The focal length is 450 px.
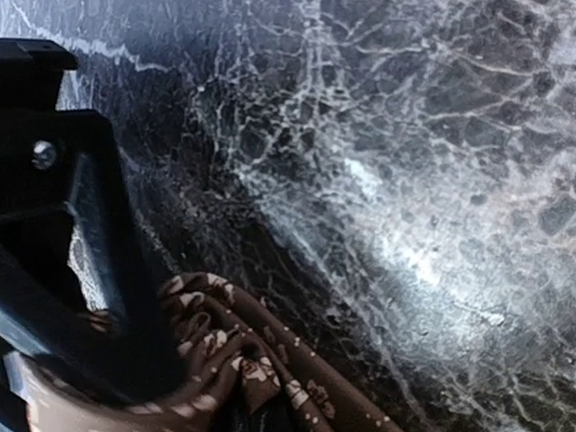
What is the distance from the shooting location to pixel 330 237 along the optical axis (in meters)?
0.08

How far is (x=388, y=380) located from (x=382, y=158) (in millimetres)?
39

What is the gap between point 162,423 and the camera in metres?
0.07

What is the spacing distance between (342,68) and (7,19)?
1.213ft

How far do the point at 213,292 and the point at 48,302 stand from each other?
4.0 centimetres

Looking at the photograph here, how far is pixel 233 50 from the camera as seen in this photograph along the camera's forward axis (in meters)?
0.10

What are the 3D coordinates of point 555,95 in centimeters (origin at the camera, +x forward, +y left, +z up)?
(5.0, -3.5, 1.5)

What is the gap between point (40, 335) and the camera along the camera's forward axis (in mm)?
68

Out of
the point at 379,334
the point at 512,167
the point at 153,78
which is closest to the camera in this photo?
the point at 512,167

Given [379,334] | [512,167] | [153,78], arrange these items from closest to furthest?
1. [512,167]
2. [379,334]
3. [153,78]

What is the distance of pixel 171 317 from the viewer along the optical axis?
0.10m

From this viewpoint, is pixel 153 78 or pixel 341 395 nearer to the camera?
pixel 341 395

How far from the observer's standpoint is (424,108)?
6.5 centimetres

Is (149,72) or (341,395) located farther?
(149,72)

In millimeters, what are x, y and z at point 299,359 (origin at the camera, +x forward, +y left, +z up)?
(88, -3, -29)

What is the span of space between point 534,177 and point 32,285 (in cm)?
8.4

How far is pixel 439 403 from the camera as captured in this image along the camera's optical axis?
0.227 ft

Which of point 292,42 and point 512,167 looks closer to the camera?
point 512,167

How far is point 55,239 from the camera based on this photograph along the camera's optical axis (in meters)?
0.13

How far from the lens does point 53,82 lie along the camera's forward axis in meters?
0.11

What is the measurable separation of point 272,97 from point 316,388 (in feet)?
0.19

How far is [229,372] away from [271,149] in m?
0.04

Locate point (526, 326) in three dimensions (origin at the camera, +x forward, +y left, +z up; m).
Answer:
(0.057, -0.034, -0.016)
